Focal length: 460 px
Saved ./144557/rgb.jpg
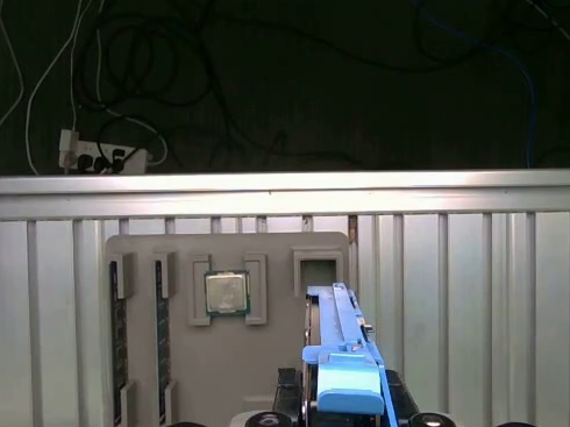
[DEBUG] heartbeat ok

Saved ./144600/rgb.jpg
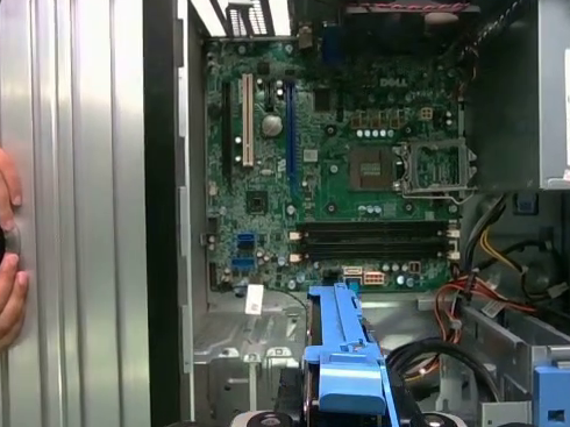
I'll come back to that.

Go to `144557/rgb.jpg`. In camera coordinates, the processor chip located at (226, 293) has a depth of 39 centimeters.
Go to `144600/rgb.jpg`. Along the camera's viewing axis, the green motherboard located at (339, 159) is 44 centimeters out.
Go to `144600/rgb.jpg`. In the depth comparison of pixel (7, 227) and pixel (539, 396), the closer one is pixel (539, 396).
